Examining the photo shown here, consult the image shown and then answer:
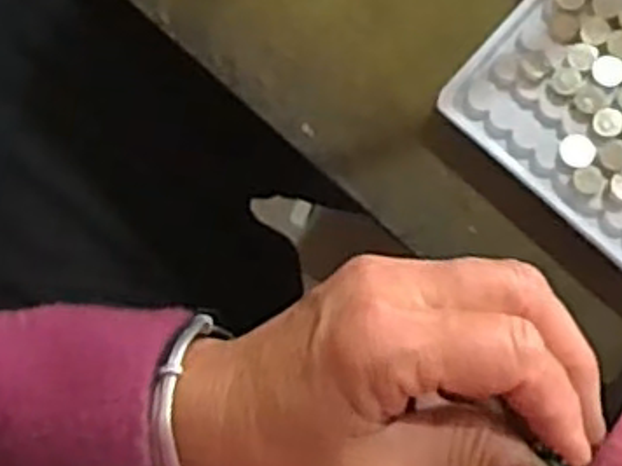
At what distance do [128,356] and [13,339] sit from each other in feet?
0.140

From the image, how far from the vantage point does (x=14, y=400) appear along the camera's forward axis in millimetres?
319

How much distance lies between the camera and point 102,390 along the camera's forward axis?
1.048 feet

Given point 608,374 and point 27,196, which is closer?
point 608,374

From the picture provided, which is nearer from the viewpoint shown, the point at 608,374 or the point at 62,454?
the point at 62,454

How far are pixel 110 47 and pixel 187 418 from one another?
0.885 ft

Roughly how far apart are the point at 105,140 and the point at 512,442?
310mm

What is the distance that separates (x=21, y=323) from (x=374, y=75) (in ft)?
0.551

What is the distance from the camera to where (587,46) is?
1.214 feet

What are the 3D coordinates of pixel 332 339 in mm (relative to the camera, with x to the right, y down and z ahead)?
(7, 30, 288)

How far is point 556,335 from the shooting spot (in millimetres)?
312

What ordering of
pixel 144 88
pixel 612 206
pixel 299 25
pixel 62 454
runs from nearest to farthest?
pixel 62 454
pixel 612 206
pixel 299 25
pixel 144 88

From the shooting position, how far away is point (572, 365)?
31.4 cm

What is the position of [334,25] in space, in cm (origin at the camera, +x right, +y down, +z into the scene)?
(1.0, -8.7, 40.7)

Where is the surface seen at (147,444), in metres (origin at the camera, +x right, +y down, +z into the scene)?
(-0.050, 0.065, 0.312)

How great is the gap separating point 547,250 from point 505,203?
0.080ft

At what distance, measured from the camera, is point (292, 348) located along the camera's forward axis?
0.298 meters

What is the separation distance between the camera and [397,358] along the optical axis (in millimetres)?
284

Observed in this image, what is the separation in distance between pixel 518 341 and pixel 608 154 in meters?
0.112

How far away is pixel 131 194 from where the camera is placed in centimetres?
55.2

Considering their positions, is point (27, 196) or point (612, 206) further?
point (27, 196)

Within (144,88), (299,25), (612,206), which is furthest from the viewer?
(144,88)

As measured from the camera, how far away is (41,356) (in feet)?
1.088
